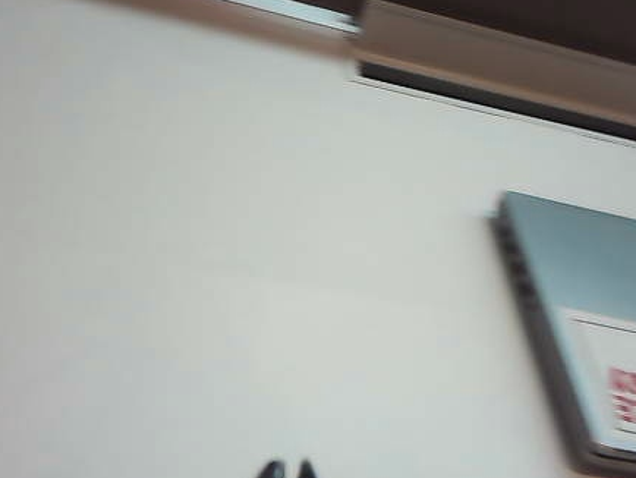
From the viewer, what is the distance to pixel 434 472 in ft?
0.93

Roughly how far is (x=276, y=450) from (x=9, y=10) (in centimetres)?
48.0

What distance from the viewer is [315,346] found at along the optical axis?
328 millimetres

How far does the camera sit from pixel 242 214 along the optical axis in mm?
407

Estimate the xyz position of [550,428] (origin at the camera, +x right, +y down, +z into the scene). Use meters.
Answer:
(0.113, 0.092, 0.321)

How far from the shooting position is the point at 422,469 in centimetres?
28.3

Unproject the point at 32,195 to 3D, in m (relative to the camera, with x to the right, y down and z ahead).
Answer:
(-0.155, -0.024, 0.374)

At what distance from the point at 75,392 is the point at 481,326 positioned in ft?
0.70

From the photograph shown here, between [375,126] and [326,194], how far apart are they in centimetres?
13.8

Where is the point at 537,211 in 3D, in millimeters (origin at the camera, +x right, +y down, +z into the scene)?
(153, -19, 458)

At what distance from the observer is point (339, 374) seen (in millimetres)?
316

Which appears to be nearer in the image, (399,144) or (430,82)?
(399,144)

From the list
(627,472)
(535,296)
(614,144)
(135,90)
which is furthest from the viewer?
(614,144)

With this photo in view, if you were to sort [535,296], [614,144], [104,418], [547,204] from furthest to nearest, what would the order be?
[614,144], [547,204], [535,296], [104,418]

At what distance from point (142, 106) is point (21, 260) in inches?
7.70

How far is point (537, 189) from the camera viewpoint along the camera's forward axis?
540 mm

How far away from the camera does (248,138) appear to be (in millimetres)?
490

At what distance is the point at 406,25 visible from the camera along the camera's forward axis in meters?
0.72

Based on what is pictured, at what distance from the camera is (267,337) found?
1.067ft

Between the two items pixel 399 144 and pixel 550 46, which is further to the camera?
pixel 550 46

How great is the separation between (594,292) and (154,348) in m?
0.25

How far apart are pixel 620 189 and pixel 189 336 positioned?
435mm

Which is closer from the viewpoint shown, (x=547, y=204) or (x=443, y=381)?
(x=443, y=381)
